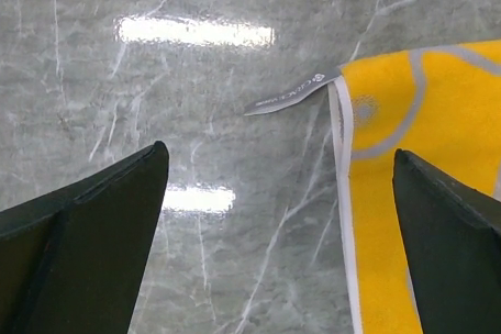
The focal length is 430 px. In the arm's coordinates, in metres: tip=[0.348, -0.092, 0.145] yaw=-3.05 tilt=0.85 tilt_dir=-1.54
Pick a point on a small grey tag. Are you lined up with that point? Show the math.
Small grey tag: at (271, 103)
Spot straight below the gripper: (274, 126)
Error right in the picture ≈ -0.002 m
Error up in the picture ≈ 0.014 m
Picture right, in the arm's axes = (cos(yaw), sin(yaw)) = (cos(-3.05), sin(-3.05)) = (-0.996, -0.091)
Picture up, in the arm's axes = (-sin(yaw), cos(yaw)) = (0.091, -0.996)
Move = error right · picture right + error up · picture up = -0.002 · (-0.996, -0.091) + 0.014 · (0.091, -0.996) = (0.003, -0.014) m
Goal = tip + move = (0.348, -0.092) + (0.003, -0.014) = (0.351, -0.106) m
Distance to move = √(0.003² + (-0.014)²) = 0.014 m
Lined up (within 0.02 m)? 0.014 < 0.02, so yes
